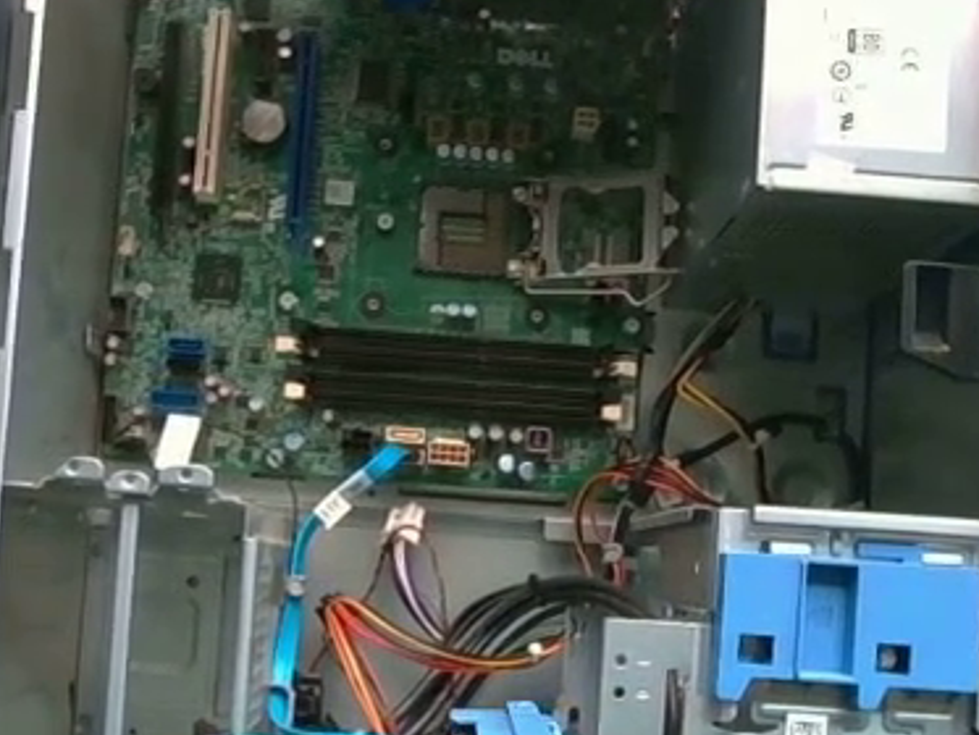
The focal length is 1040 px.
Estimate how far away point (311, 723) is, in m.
0.441
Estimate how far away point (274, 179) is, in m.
0.473
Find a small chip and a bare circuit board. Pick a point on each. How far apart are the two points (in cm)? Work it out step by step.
Small chip: at (219, 274), depth ≈ 47.0 cm
Bare circuit board: at (400, 211), depth ≈ 47.4 cm
Gap in the image plane ≈ 8.7 cm
Depth gap = 47.4 - 47.0 = 0.4 cm
Straight-line distance = sqrt(gap in the image plane^2 + depth gap^2) = sqrt(8.7^2 + 0.4^2) = 8.7 cm
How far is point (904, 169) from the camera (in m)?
0.335
